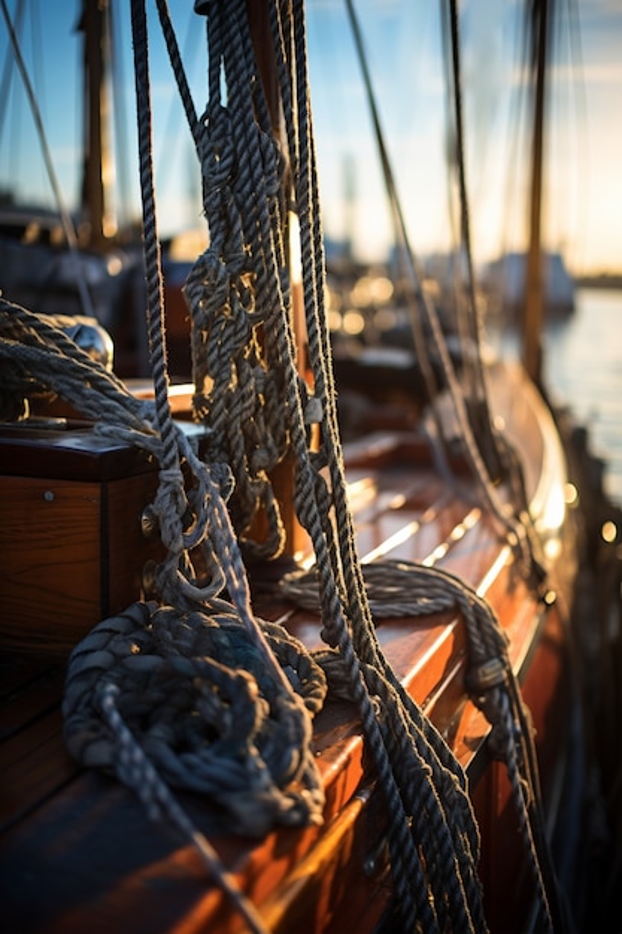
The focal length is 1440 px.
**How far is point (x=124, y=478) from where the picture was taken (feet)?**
About 5.7ft.

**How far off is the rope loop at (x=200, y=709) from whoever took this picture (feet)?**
About 4.8ft.

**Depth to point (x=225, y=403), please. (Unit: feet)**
About 6.0ft.

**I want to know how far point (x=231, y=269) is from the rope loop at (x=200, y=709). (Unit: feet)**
About 1.9ft.

